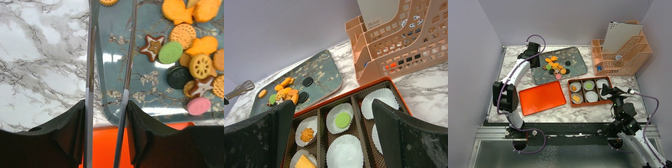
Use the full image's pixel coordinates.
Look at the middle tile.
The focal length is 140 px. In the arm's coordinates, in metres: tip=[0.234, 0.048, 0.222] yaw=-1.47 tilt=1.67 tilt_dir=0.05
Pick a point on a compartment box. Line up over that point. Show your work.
Compartment box: at (392, 84)
Where the gripper would land: (380, 160)
Offset right in the picture ≈ 0.074 m
Offset up in the picture ≈ 0.141 m
Picture right, in the arm's axes = (cos(yaw), sin(yaw)) = (cos(-1.47), sin(-1.47)) = (0.101, -0.995)
Picture up, in the arm's axes = (-sin(yaw), cos(yaw)) = (0.995, 0.101)
Move = offset right × picture right + offset up × picture up = 0.074 × (0.101, -0.995) + 0.141 × (0.995, 0.101) = (0.148, -0.059) m
Goal = tip + move = (0.234, 0.048) + (0.148, -0.059) = (0.382, -0.011) m
Distance to move = √(0.148² + (-0.059)²) = 0.159 m
Lined up to begin with (within 0.02 m)? 0.159 ≥ 0.02, so no
